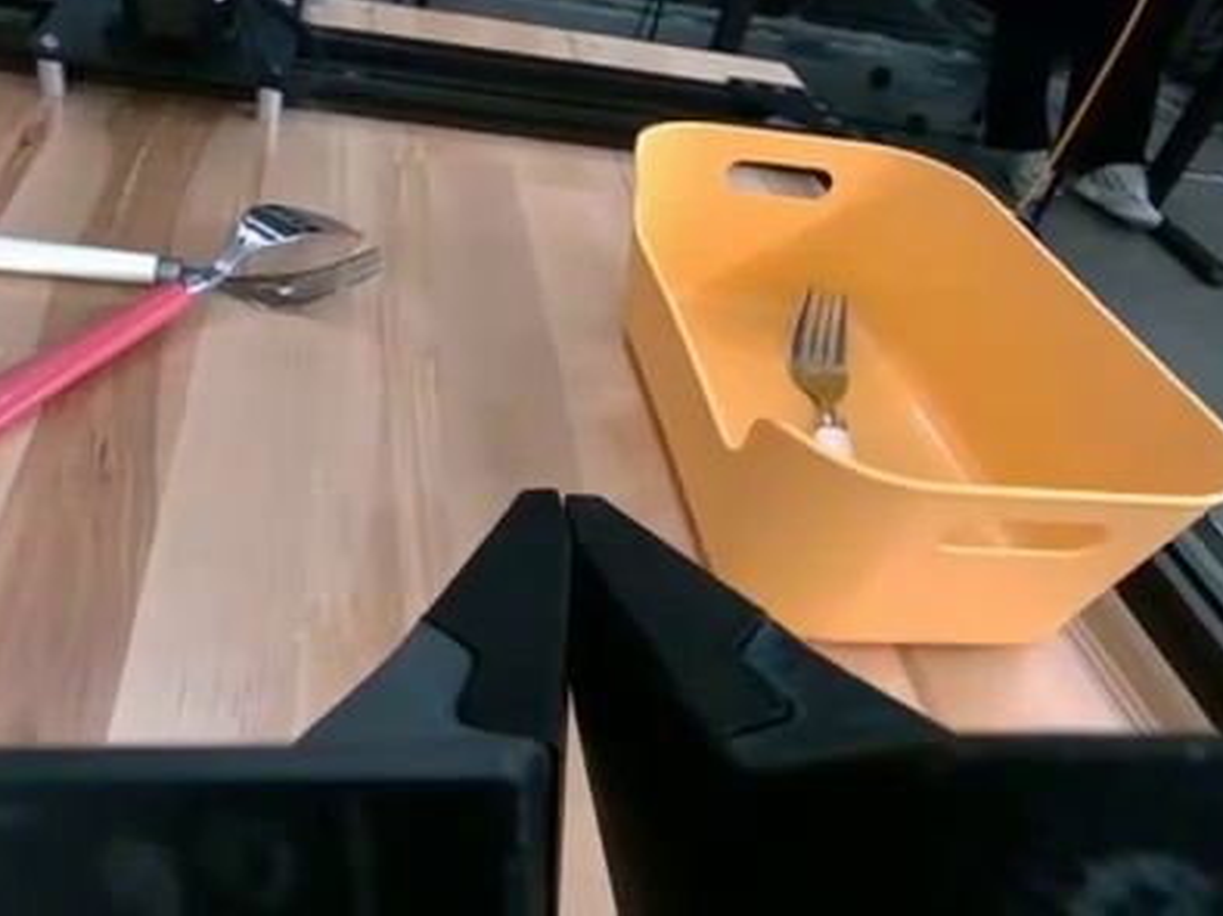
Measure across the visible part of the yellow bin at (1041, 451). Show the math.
Real span ≈ 21.2 cm
Edge pixels: (638, 172), (1081, 606)
Span in pixels = √((1081 − 638)² + (606 − 172)²) = 620 px
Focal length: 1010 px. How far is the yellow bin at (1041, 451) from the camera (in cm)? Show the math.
Distance = focal length × real span / span in pixels = 1010 × 21.2 / 620 = 34.5 cm
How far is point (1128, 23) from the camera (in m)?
2.346
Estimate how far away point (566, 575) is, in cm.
8.3
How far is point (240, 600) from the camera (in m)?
0.279
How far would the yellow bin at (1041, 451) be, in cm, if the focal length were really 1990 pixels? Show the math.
Distance = focal length × real span / span in pixels = 1990 × 21.2 / 620 = 68.0 cm
